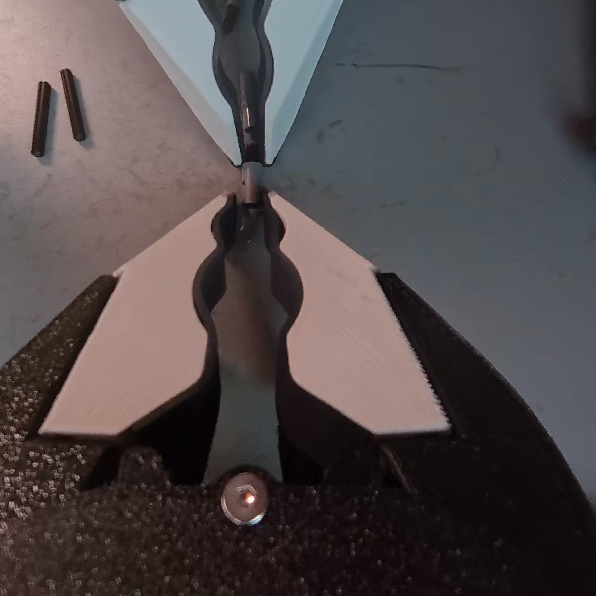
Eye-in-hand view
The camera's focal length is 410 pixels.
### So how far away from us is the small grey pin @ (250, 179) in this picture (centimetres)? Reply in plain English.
The small grey pin @ (250, 179) has a depth from the camera of 15 cm.

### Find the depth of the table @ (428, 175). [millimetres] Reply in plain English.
The table @ (428, 175) sits 157 mm from the camera.

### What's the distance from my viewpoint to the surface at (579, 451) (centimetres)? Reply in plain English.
In camera coordinates, the surface at (579, 451) has a depth of 16 cm.

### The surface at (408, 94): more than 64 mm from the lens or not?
yes

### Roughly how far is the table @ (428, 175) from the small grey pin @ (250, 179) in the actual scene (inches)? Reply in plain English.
In the real scene, the table @ (428, 175) and the small grey pin @ (250, 179) are separated by 3 in, point to point.

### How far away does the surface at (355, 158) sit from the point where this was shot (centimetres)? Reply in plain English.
Along the camera's viewing axis, the surface at (355, 158) is 16 cm out.

